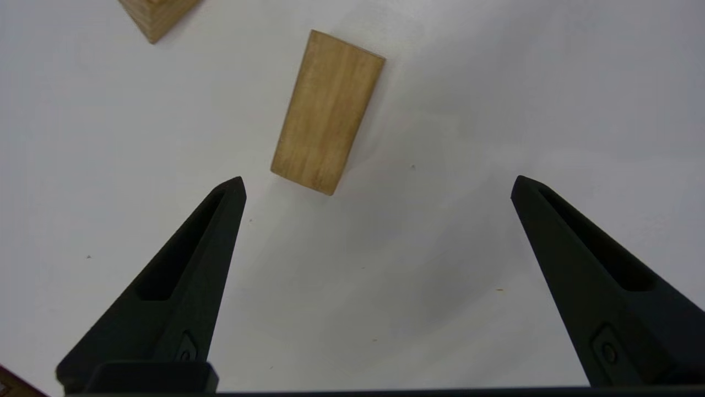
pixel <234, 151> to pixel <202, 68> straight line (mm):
42
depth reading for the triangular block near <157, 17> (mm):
152
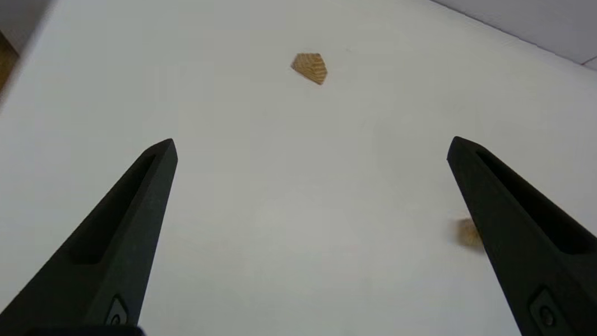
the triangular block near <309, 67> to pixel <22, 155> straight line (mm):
337
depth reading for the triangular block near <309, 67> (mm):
471
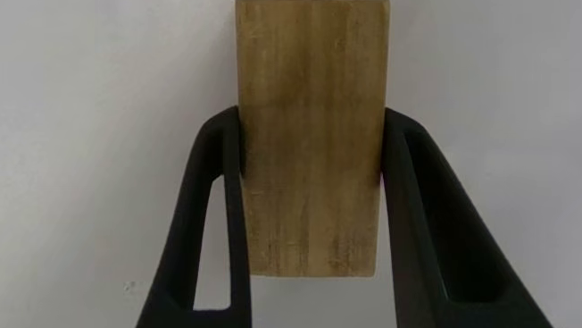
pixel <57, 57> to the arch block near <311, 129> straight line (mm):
72
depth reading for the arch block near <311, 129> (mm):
113
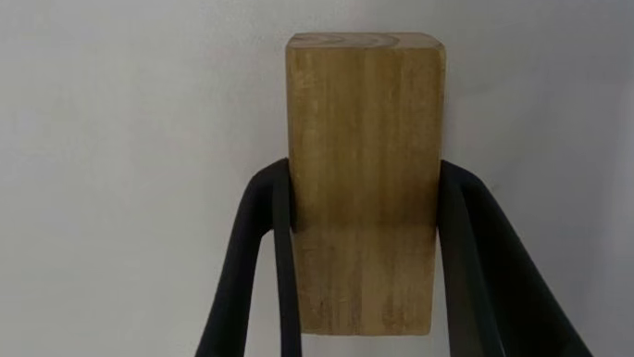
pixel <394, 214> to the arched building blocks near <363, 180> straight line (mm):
9
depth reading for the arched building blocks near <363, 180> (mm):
114
